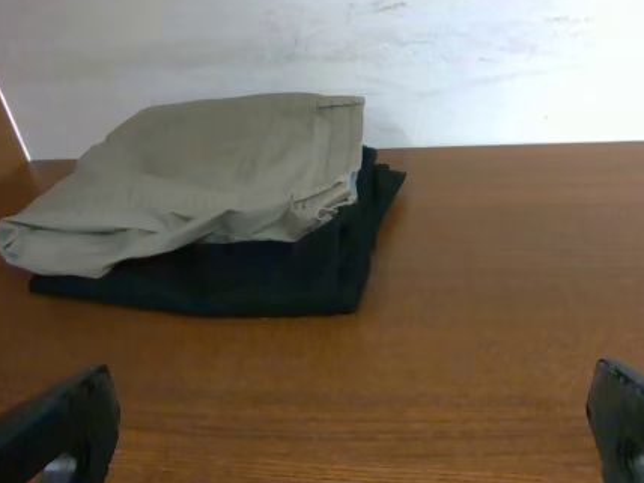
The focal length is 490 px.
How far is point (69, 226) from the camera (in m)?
0.372
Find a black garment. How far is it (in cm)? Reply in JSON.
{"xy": [243, 279], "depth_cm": 36.4}
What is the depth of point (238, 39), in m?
0.579
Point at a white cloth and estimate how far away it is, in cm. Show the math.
Pixel: (226, 169)
Opposite edges: (22, 211), (360, 148)
Size in pixels = sqrt((360 - 22)^2 + (211 - 148)^2) = 344 px
True size ≈ 29.2 cm
Depth = focal length * true size / size in pixels = 490 * 29.2 / 344 = 41.6 cm
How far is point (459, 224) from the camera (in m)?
0.460
